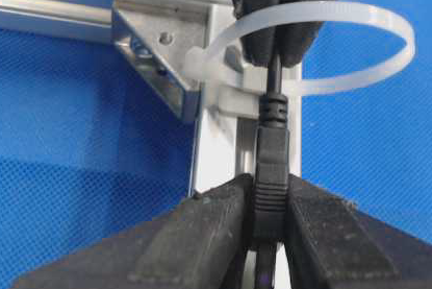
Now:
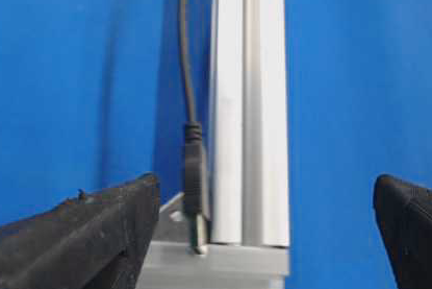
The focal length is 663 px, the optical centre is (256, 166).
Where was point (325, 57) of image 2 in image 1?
out of view
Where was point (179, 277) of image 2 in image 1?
out of view
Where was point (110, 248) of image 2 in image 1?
on the gripper
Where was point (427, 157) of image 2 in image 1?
out of view
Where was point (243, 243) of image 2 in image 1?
out of view
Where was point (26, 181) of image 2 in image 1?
out of view
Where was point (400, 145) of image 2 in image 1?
out of view
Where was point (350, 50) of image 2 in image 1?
out of view
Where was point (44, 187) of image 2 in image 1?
out of view
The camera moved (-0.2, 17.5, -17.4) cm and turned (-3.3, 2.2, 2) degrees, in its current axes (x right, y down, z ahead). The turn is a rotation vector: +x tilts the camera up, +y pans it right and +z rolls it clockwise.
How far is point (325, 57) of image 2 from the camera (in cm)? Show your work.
In image 1: out of view, so can't triangulate
Estimated depth ≈ 30.2 cm
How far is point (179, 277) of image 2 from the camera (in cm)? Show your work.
In image 1: out of view, so can't triangulate
Estimated depth ≈ 22.6 cm
